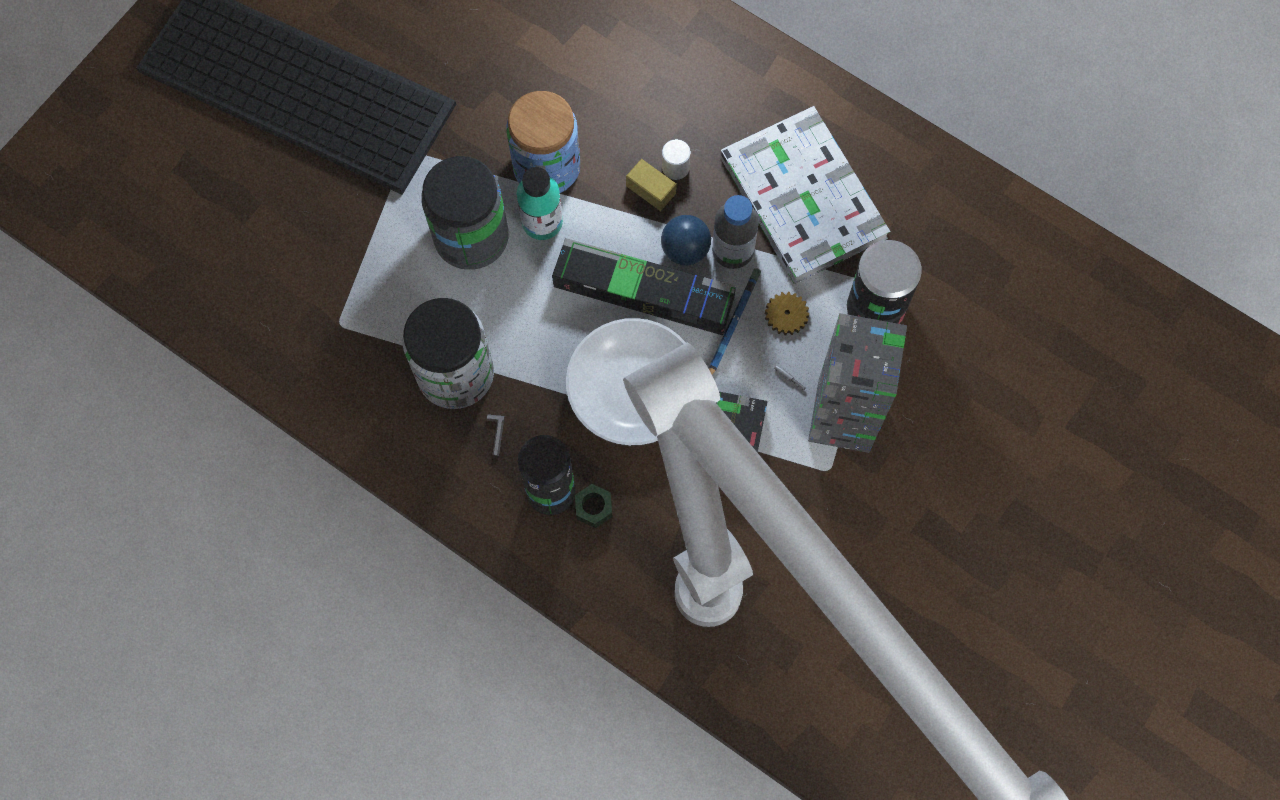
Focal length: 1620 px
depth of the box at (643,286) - 1.80 meters
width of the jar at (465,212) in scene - 0.08 meters
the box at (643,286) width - 0.06 meters
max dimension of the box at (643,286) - 0.20 meters
